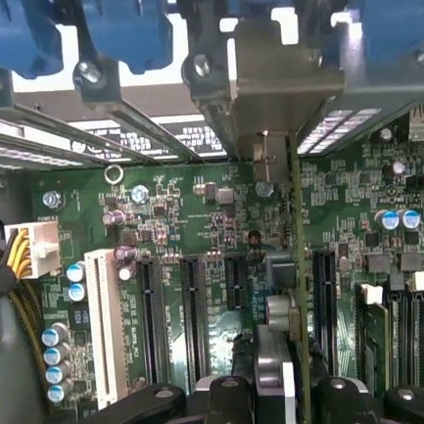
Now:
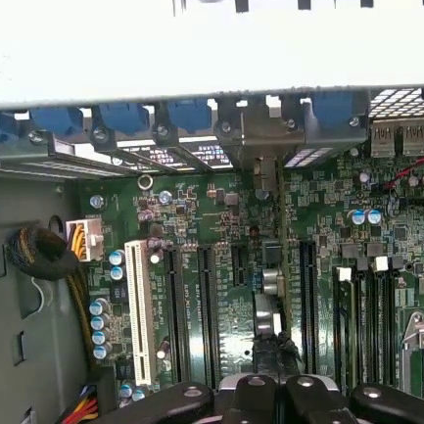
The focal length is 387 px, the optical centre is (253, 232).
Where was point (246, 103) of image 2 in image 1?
[236, 21]
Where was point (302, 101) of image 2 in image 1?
[334, 20]
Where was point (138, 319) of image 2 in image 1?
[103, 351]
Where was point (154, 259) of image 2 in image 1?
[124, 273]
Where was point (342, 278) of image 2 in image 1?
[370, 300]
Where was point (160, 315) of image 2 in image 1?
[134, 345]
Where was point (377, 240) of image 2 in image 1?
[413, 249]
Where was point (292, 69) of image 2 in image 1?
out of view
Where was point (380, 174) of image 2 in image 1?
[417, 164]
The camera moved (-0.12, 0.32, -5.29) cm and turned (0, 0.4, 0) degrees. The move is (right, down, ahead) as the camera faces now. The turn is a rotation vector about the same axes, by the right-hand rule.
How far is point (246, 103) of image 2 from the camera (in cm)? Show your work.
Match in image 1: (236, 21)
Lens distortion: small
Without the rotation = (236, 21) rotated by (0, -0.4, 0) degrees = (233, 21)
Disparity in y = 21 - 103 = -82 px
Pixels from centre = 21 - 232 = -211 px
Depth = (focal length * move down - pixels from centre * move ahead) / disparity = (387 * 0.32 - (-211) * (-5.29)) / (-82) = (123.84 - 1116.19) / (-82) = -992.35 / (-82) = 12.1 cm
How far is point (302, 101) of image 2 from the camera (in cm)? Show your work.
Match in image 1: (334, 20)
Lens distortion: small
Without the rotation = (334, 20) rotated by (0, -0.4, 0) degrees = (331, 20)
Disparity in y = 20 - 101 = -81 px
Pixels from centre = 20 - 232 = -212 px
Depth = (focal length * move down - pixels from centre * move ahead) / disparity = (387 * 0.32 - (-212) * (-5.29)) / (-81) = (123.84 - 1121.48) / (-81) = -997.64 / (-81) = 12.3 cm
